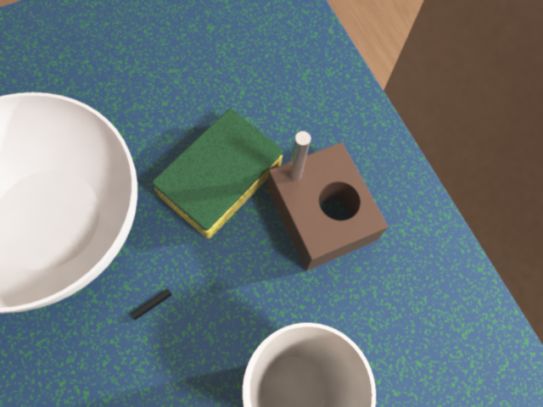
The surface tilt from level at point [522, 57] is 90 deg.
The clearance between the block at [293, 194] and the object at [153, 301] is 9.7 centimeters.
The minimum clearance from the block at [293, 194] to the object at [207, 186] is 0.5 centimeters.
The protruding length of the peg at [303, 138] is 5.6 centimeters.
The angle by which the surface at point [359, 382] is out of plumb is 5 deg.
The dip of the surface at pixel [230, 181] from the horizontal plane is 0 deg.
